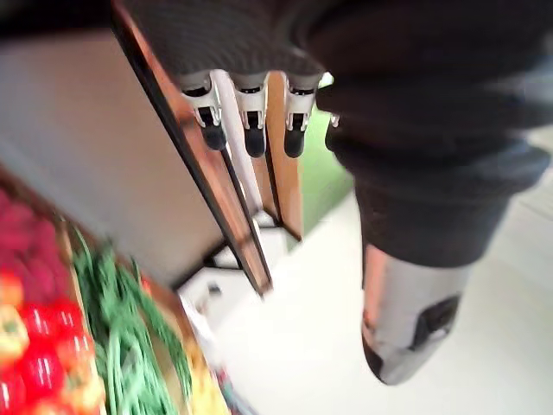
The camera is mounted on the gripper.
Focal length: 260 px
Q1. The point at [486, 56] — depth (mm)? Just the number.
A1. 41

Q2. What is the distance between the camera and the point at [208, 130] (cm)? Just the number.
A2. 16.9

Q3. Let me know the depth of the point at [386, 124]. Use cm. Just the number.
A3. 5.4

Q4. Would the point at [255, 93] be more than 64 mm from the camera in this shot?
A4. yes

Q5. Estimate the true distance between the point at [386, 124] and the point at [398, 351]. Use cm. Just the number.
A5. 6.9

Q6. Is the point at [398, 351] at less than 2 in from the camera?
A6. no

